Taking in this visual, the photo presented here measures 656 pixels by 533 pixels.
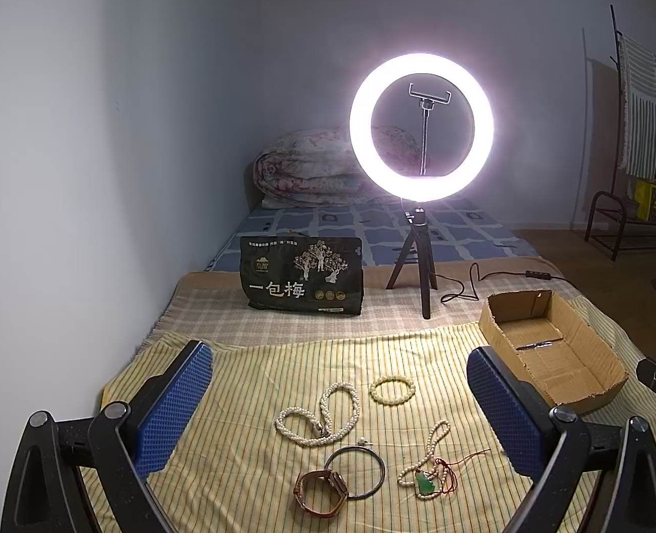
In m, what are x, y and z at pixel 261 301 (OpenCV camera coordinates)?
(-0.133, 0.069, 0.618)

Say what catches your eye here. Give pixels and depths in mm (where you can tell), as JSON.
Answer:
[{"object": "striped bed cover", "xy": [244, 495], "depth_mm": 279}, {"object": "pearl necklace", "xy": [320, 419]}]

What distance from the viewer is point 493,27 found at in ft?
4.216

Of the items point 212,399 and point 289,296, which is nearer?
point 212,399

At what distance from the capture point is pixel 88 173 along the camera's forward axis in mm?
373

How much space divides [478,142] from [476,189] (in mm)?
1504

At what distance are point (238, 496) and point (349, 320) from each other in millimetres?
378

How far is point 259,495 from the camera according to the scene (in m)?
0.282

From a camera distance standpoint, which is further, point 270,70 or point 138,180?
point 270,70

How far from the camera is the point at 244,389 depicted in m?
0.430

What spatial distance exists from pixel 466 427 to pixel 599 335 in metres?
0.378

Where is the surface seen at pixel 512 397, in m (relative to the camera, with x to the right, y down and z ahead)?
(0.055, 0.040, 0.076)

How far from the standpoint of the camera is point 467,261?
76.9cm

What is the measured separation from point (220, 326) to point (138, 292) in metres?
0.180

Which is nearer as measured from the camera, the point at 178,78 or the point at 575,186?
the point at 178,78

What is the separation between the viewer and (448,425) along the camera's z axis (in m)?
0.351

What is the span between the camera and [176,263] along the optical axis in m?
0.696

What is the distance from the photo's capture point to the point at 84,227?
14.78 inches
